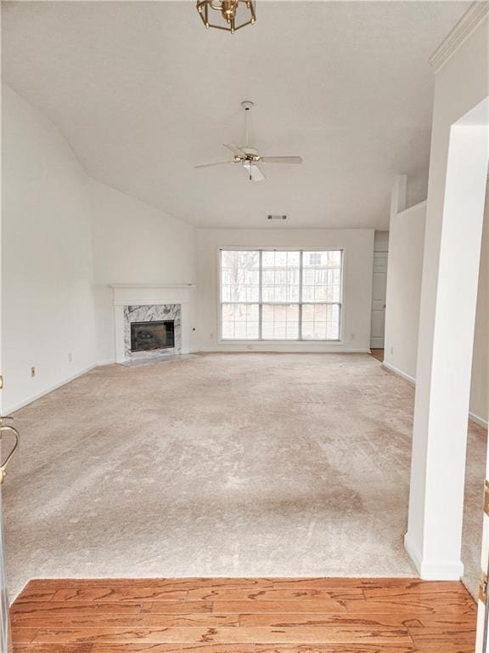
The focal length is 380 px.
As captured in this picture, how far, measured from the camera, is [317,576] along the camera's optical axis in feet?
5.96

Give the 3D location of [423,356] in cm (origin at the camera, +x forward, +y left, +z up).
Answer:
(182, -85, -14)

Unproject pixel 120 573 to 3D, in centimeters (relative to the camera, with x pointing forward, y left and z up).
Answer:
(183, 59, -117)

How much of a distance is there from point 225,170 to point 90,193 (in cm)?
217

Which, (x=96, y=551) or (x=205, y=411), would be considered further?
(x=205, y=411)

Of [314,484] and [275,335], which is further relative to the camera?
[275,335]

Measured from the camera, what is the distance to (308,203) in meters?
6.75

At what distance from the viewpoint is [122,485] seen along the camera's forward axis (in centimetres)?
261

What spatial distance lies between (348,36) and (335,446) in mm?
3278

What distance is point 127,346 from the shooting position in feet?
22.4

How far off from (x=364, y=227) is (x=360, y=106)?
3902mm

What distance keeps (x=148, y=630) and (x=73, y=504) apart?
3.59 feet

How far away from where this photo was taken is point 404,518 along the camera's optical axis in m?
2.27

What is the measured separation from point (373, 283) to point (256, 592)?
24.6ft

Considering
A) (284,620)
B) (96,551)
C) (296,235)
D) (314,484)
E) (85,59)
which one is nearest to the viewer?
(284,620)

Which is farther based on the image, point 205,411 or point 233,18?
point 205,411

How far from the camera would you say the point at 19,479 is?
2.71 meters

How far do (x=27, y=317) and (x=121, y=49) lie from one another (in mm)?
2860

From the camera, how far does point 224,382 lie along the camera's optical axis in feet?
17.9

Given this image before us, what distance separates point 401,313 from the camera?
5949mm

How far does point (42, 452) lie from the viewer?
3133mm

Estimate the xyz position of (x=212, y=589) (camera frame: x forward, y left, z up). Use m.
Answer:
(1.74, 0.14, -1.19)

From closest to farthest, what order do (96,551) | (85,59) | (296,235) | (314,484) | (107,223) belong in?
(96,551), (314,484), (85,59), (107,223), (296,235)
